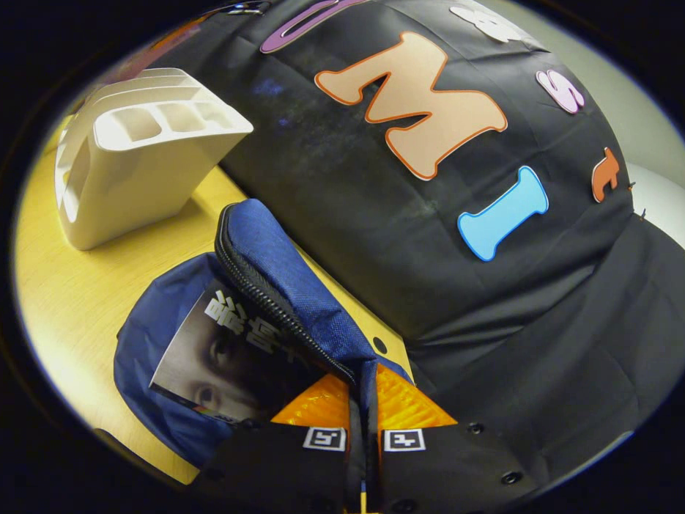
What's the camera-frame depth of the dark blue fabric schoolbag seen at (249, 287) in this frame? The dark blue fabric schoolbag seen at (249, 287) sits about 10.5 cm away.
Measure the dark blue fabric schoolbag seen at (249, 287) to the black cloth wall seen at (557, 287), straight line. 93.5 cm or so.
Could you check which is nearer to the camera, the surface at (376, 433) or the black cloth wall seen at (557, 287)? That's the surface at (376, 433).
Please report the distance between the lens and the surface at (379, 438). Depth: 6.2 cm.
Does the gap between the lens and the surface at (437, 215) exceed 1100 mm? no
